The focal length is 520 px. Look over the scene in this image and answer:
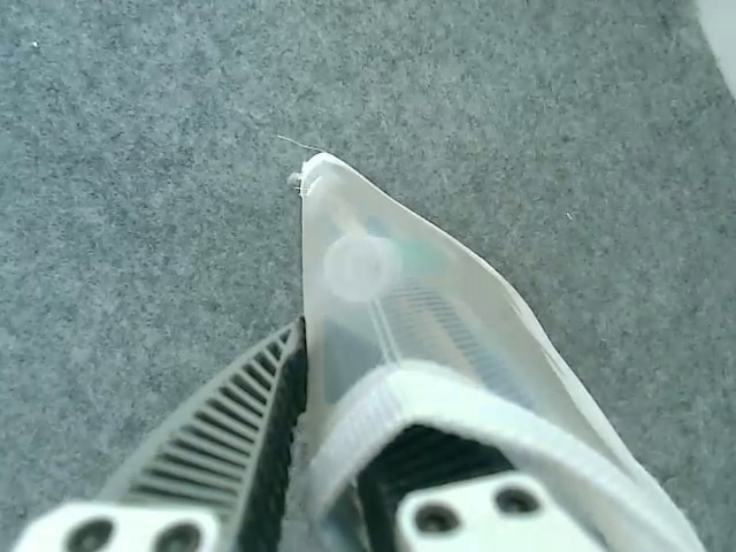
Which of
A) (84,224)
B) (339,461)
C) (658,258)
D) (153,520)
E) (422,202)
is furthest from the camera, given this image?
(658,258)

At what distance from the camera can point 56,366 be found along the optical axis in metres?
0.247

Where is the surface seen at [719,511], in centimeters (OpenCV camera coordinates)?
(23.9, 15.8, 35.2)

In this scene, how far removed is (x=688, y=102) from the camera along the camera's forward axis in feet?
1.180

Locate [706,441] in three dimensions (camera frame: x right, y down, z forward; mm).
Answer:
(228, 109, 351)

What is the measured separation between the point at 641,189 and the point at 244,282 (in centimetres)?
26.4

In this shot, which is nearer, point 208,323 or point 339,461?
point 339,461

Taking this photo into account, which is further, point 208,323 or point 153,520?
point 208,323

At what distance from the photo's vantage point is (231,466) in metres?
0.086

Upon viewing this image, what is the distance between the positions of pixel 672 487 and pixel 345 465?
0.336 m

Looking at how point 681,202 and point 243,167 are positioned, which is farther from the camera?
point 681,202

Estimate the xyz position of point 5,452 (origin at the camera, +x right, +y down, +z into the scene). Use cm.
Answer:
(-16.9, 8.1, 24.1)

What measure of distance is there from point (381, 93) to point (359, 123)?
2.3cm

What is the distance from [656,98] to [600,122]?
5.0 centimetres

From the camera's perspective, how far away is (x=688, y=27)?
0.362m

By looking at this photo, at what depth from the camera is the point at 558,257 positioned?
1.069 feet

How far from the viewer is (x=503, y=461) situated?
0.292ft

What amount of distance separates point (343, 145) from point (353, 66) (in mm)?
46

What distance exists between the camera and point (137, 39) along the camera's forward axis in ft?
0.862

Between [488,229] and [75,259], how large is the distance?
0.222m

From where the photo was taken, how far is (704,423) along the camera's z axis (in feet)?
1.150

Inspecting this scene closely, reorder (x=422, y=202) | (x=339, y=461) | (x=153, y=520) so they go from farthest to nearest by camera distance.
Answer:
(x=422, y=202) → (x=339, y=461) → (x=153, y=520)

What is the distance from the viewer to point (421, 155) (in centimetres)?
30.1
